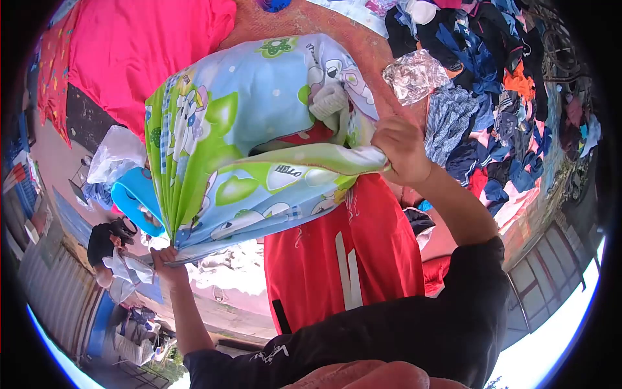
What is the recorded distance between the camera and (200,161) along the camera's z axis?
1.359 ft

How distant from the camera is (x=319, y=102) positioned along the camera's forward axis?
0.409 meters

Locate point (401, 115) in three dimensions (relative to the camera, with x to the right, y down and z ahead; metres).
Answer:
(0.449, -0.327, 0.826)

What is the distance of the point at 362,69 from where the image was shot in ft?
2.323

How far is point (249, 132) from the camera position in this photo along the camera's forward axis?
1.502ft

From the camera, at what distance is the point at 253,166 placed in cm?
42.6

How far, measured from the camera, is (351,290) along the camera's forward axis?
0.521 m

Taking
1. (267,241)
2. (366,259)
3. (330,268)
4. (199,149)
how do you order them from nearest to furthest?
1. (199,149)
2. (366,259)
3. (330,268)
4. (267,241)

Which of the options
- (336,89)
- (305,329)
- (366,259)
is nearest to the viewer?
(305,329)

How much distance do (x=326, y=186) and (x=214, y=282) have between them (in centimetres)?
122.4

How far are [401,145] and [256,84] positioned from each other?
0.352 metres

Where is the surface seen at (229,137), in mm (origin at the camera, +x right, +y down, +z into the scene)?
(-172, -104, 406)

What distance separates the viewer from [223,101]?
40.8cm

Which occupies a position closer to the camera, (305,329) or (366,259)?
(305,329)

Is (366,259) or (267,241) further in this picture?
(267,241)

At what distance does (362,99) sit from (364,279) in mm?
478

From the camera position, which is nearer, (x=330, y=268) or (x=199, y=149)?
(x=199, y=149)

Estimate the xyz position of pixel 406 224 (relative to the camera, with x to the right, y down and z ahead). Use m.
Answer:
(0.328, 0.132, 0.593)

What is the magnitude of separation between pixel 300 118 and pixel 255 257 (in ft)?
3.916

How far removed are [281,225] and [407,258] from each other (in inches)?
15.65

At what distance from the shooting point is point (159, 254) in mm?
375

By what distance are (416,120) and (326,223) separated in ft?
2.169

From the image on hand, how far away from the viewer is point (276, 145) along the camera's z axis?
1.722ft
